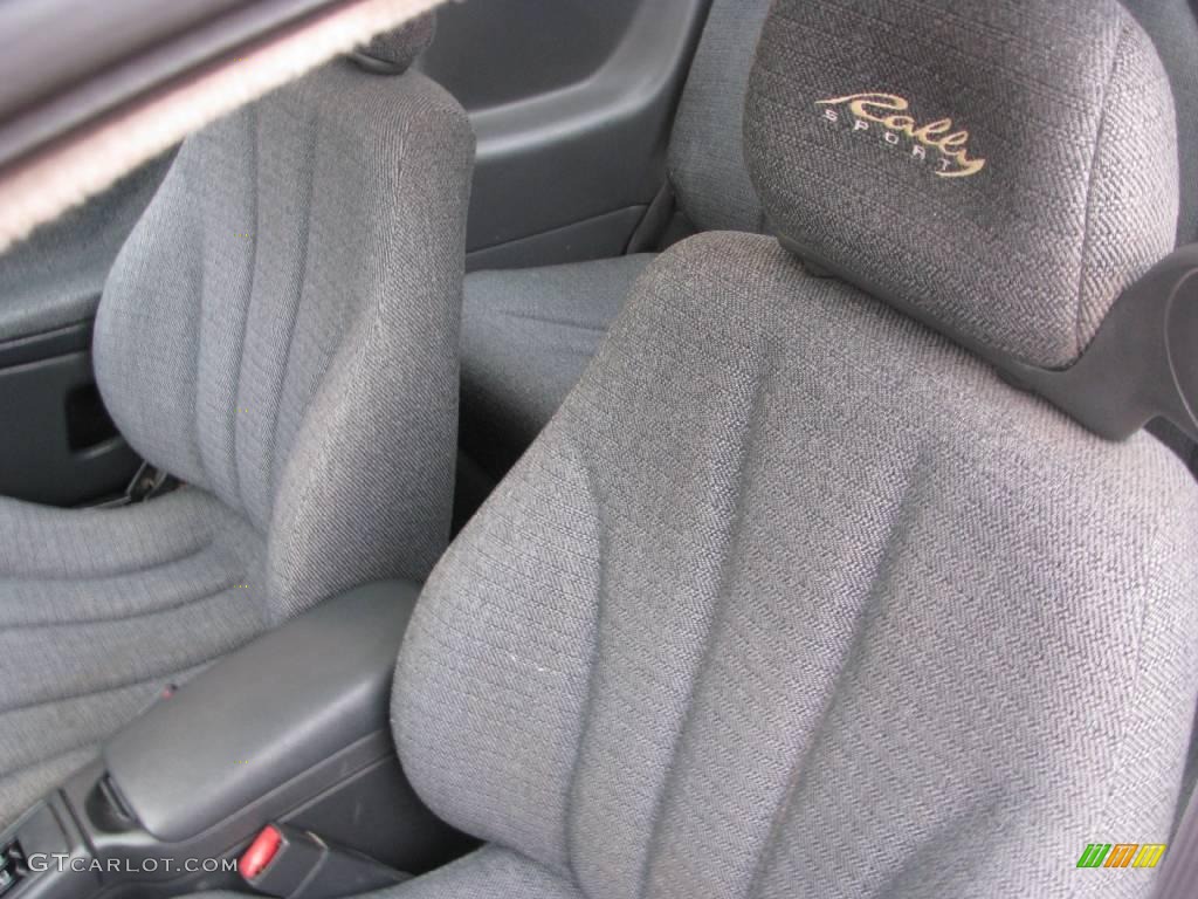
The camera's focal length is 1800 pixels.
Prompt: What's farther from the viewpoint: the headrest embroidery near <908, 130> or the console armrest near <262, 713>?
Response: console armrest

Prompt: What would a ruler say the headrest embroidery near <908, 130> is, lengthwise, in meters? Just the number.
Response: 0.11

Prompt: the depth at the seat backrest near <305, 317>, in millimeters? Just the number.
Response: 1671

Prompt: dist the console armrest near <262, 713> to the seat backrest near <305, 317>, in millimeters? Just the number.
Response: 389

